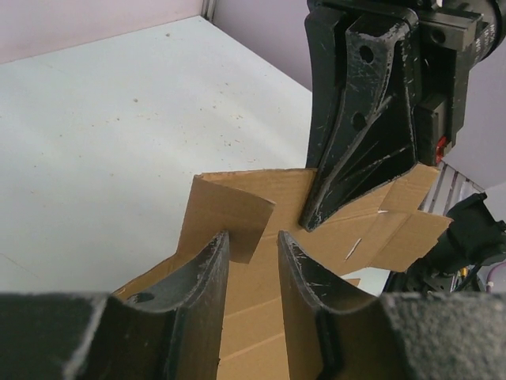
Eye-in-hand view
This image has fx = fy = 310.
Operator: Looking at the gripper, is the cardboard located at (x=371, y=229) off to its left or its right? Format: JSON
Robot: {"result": "right"}
